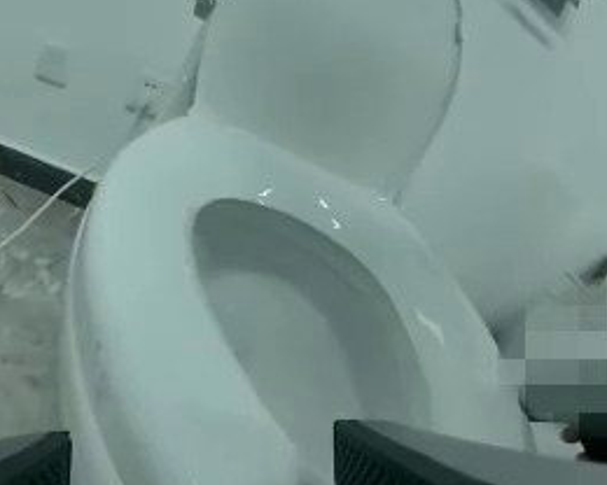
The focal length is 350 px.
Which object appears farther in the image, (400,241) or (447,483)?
(400,241)

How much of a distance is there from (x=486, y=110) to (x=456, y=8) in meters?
0.431

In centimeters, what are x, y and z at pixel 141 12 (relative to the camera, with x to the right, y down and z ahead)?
(-31.3, -50.1, 61.6)

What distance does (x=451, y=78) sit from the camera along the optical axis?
49.5cm

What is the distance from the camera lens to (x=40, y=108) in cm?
65.7

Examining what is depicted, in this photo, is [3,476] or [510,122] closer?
[3,476]

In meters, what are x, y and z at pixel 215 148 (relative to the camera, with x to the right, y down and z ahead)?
(-0.084, -0.095, 0.337)

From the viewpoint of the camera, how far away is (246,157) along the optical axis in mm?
376

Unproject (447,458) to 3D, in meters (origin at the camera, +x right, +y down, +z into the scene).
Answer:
(0.029, 0.039, 0.061)

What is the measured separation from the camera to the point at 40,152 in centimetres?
70.7

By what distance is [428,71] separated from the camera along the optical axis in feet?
1.585

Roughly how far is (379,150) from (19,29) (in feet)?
2.696

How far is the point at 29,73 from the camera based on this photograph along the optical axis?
2.008 ft

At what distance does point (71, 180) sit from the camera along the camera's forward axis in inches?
29.39

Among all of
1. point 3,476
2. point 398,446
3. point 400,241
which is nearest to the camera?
point 3,476

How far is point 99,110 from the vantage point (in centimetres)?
69.3

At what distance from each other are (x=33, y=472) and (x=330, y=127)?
473 mm

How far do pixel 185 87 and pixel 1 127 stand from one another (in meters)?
0.654

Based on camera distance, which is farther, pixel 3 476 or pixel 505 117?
pixel 505 117

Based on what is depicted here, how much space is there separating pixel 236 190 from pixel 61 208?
0.675 metres

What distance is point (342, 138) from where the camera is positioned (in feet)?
1.562

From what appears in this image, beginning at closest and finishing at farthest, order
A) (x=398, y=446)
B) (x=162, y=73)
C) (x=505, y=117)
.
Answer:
1. (x=398, y=446)
2. (x=162, y=73)
3. (x=505, y=117)

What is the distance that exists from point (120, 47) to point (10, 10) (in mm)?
299
